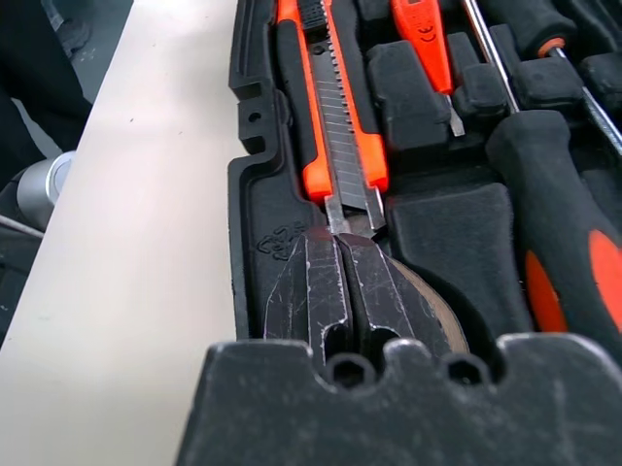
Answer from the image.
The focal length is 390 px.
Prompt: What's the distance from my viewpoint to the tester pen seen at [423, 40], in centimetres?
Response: approximately 15.2 centimetres

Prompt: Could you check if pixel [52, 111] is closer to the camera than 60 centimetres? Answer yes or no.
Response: no

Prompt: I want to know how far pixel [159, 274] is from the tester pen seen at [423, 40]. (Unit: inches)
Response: approximately 5.5 inches

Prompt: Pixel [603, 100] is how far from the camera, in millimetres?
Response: approximately 129 millimetres

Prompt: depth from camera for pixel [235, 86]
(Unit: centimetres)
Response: approximately 14.8 centimetres

